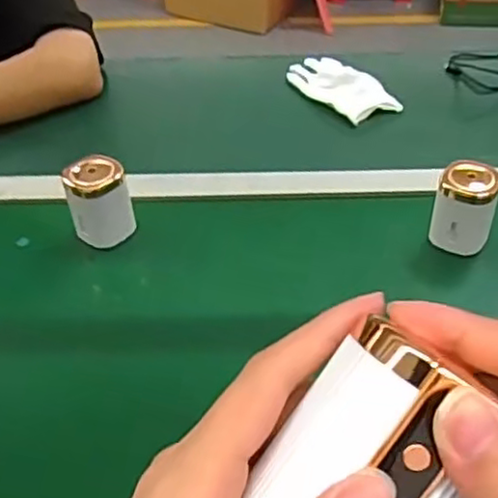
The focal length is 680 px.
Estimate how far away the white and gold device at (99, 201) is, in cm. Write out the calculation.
Opposite edges: (87, 156), (110, 248)
Real span ≈ 9.6 cm
Span in pixels = √((110 − 87)² + (248 − 156)²) = 95 px
Distance from the camera = focal length × real span ÷ span in pixels = 680 × 9.6 ÷ 95 = 68.7 cm
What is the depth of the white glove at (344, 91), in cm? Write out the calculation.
Opposite edges: (305, 58), (398, 113)
Real span ≈ 14.1 cm
Span in pixels = √((398 − 305)² + (113 − 58)²) = 108 px
Distance from the camera = focal length × real span ÷ span in pixels = 680 × 14.1 ÷ 108 = 88.8 cm
